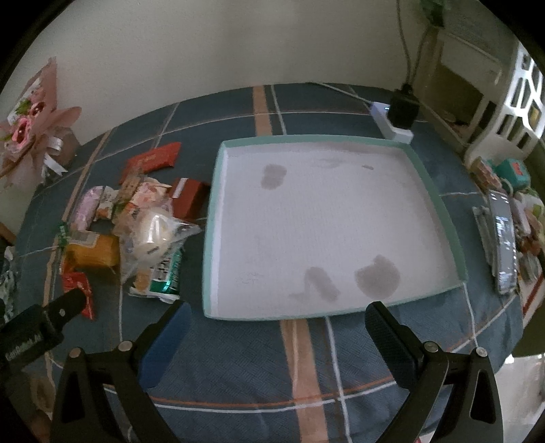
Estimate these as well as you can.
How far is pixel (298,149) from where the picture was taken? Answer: 28.6 cm
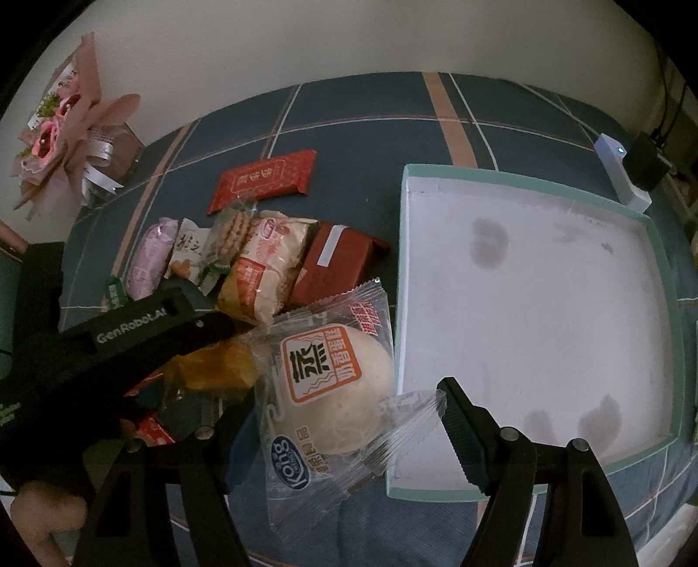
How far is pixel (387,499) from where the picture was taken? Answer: 14.6 cm
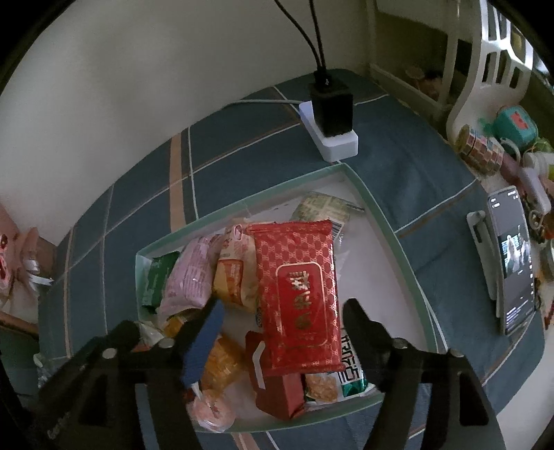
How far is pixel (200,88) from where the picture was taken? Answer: 32.1 cm
